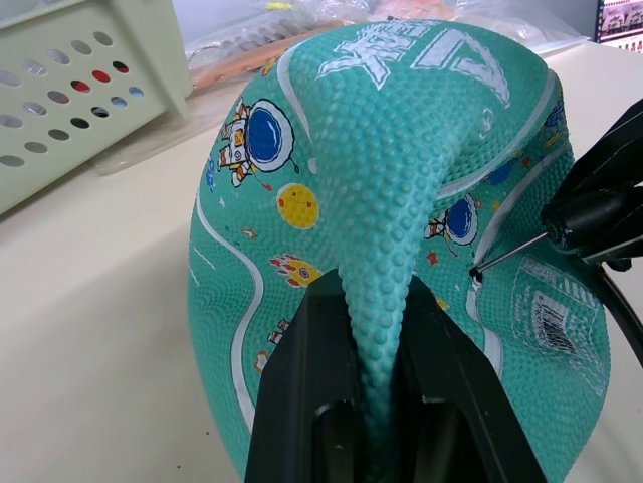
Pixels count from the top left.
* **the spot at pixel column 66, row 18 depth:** 0.257 m
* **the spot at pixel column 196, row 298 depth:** 0.142 m
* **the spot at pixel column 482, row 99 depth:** 0.092 m
